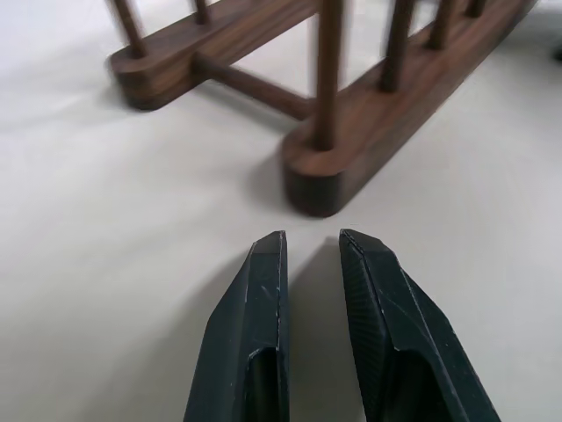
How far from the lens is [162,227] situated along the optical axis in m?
0.114

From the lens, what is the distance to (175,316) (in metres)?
0.096

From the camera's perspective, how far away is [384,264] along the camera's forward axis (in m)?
0.075

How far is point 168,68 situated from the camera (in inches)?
6.22

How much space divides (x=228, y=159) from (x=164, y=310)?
62 millimetres

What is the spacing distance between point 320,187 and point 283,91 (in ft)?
0.182

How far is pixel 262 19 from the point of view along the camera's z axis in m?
0.190

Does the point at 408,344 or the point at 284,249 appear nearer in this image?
the point at 408,344

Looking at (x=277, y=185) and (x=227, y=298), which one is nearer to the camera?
(x=227, y=298)

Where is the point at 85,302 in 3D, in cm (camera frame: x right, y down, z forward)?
(-5.7, 2.6, 9.9)

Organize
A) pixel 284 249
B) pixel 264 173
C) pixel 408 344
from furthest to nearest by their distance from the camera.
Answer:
pixel 264 173, pixel 284 249, pixel 408 344

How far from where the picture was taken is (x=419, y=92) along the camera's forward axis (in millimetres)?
127

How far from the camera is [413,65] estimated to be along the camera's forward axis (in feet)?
0.450

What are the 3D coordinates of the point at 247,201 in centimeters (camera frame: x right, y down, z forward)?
(-1.2, -0.4, 12.0)

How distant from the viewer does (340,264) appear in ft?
0.345

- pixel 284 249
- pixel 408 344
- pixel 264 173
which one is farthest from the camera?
pixel 264 173

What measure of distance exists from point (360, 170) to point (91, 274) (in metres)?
0.090

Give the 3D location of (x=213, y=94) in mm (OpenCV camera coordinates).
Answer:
(-33, -58, 169)

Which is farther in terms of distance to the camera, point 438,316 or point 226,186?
point 226,186

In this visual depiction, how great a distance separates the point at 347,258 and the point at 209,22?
5.89 inches

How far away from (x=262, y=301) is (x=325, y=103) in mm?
60

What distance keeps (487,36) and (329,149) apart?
11.5 cm

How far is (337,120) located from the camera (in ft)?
0.347
